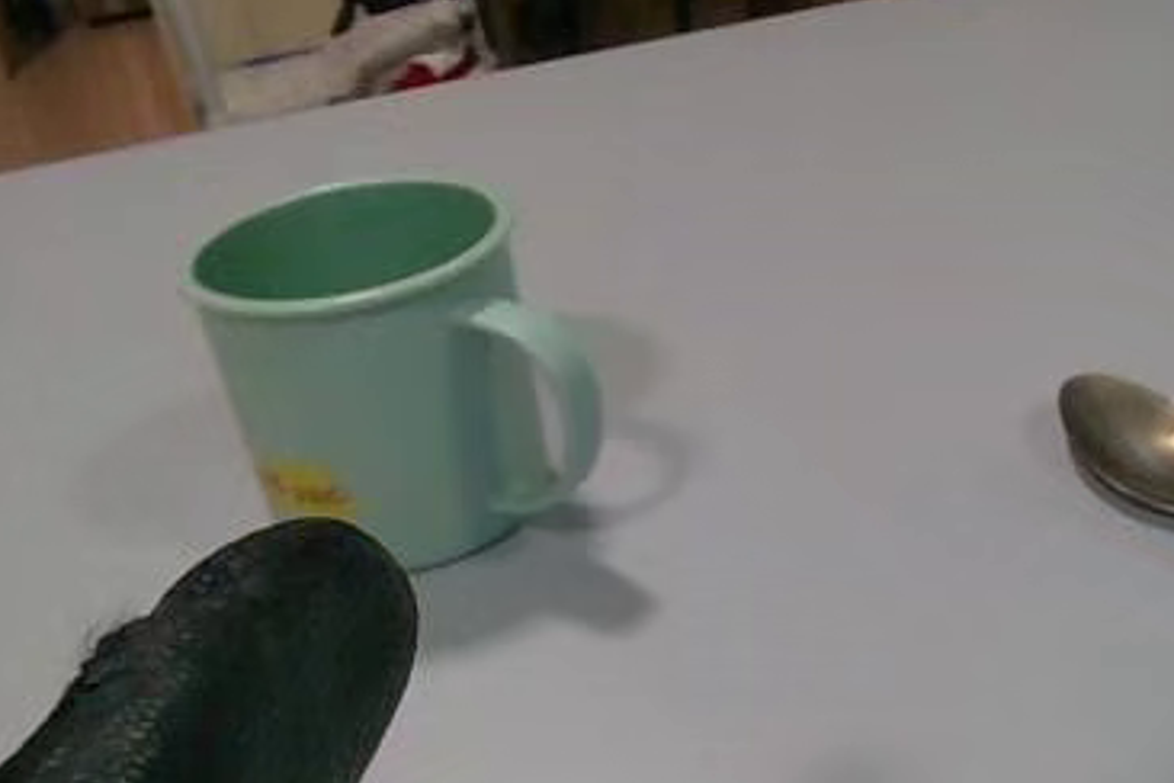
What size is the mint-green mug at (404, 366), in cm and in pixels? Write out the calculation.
Real size ~ 10.3 cm
Edge pixels: (338, 188), (473, 549)
Size in the image = sqrt((473 - 338)**2 + (549 - 188)**2) = 385 px
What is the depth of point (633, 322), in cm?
43.6
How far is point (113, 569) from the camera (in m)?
0.35
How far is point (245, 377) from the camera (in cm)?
29.2
